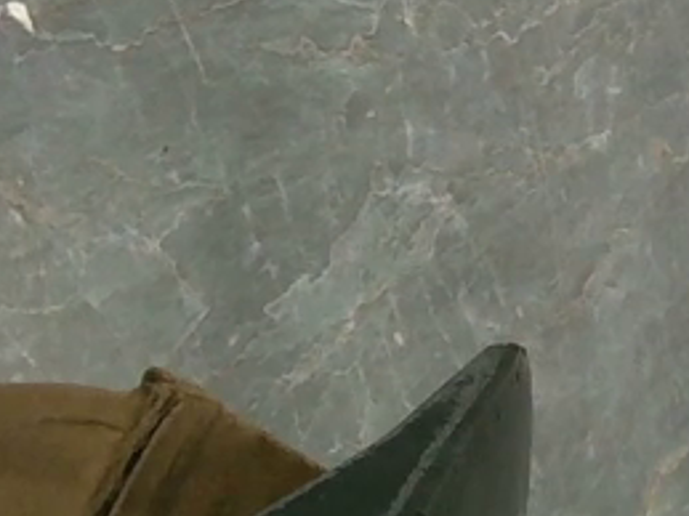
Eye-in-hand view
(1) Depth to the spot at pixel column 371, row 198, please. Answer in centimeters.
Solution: Approximately 38.3 cm.
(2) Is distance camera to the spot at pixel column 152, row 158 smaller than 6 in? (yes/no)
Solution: No.
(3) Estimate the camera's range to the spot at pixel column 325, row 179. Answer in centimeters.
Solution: Looks like 36.8 cm.
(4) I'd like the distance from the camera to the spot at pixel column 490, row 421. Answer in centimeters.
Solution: It's 11.7 cm away.
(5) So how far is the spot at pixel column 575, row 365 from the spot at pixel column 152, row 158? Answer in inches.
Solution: It comes to 8.9 in.
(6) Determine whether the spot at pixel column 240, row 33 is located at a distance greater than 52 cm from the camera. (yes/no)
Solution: No.
